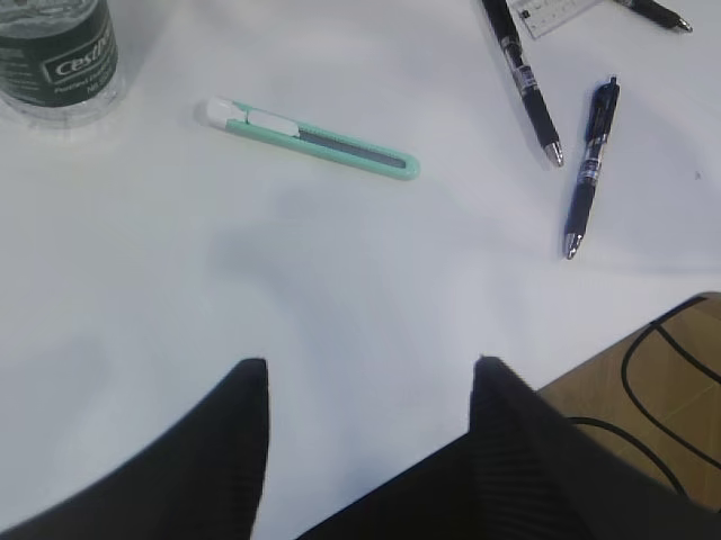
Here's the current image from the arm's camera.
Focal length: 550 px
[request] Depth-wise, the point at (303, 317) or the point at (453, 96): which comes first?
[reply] The point at (303, 317).
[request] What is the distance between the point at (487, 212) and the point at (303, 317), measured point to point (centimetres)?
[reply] 13.6 cm.
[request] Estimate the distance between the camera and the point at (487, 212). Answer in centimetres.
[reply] 35.1 cm.
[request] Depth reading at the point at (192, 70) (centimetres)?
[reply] 31.8 cm.
